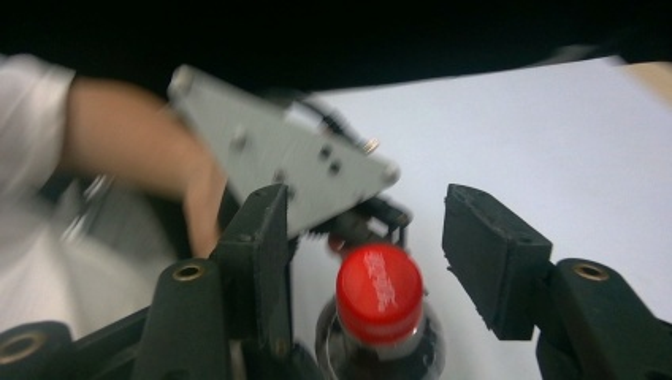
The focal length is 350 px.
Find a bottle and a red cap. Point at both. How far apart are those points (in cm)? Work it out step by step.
Bottle: pixel (379, 338), depth ~ 11.9 cm
Red cap: pixel (379, 281), depth ~ 12.1 cm
Offset in the image plane ~ 1.9 cm
Depth offset = 12.1 - 11.9 = 0.2 cm
Straight-line distance = sqrt(offset in the image plane**2 + depth offset**2) = sqrt(1.9**2 + 0.2**2) = 1.9 cm
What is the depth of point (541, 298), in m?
0.071
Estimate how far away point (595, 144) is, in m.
0.406
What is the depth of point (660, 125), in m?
0.416
